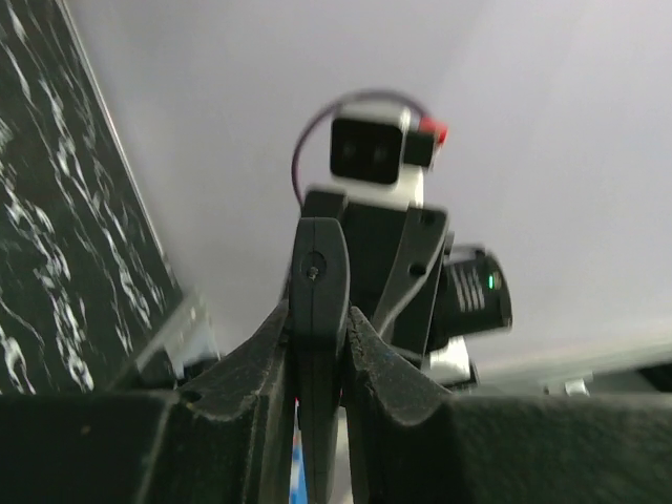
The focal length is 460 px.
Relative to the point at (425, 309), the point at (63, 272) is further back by 0.26 m.
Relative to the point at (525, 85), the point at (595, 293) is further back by 0.14 m.
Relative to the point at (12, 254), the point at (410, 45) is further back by 0.25 m.
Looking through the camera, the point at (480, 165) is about 0.73 m away.
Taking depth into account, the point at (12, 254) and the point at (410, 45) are 0.57 m apart.
